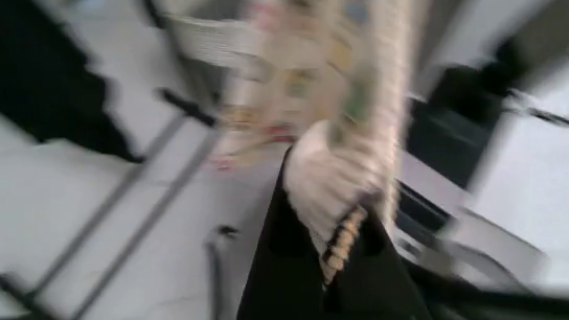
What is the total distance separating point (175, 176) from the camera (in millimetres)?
1054

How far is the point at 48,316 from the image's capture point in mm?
878

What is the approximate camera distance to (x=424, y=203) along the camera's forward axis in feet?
1.713

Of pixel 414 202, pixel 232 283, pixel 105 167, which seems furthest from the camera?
pixel 105 167

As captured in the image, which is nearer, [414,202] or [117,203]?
[414,202]

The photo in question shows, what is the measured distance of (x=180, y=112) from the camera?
114.3 centimetres

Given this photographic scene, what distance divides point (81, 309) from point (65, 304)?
0.048 m

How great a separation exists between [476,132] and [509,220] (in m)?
0.707

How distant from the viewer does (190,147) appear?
43.07 inches

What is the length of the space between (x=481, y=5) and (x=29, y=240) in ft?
4.400

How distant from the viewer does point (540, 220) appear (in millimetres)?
1083

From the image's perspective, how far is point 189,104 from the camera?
1140 mm

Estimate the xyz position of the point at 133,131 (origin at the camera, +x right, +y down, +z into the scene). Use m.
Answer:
(-0.506, -0.096, 1.121)

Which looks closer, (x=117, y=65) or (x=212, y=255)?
(x=212, y=255)

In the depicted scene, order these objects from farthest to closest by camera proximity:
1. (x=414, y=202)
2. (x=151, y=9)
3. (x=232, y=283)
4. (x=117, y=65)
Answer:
1. (x=117, y=65)
2. (x=232, y=283)
3. (x=151, y=9)
4. (x=414, y=202)

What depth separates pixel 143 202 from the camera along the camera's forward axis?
1.020 m

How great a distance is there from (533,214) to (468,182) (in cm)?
78.5

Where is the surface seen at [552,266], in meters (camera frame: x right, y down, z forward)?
(0.821, 0.325, 1.029)

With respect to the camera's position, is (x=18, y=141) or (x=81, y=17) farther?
(x=81, y=17)

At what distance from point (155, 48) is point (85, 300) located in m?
0.872

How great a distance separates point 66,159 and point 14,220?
0.228m

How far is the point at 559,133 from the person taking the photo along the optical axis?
1.209 m

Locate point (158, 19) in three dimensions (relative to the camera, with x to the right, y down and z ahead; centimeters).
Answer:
(-26.7, -29.8, 70.7)
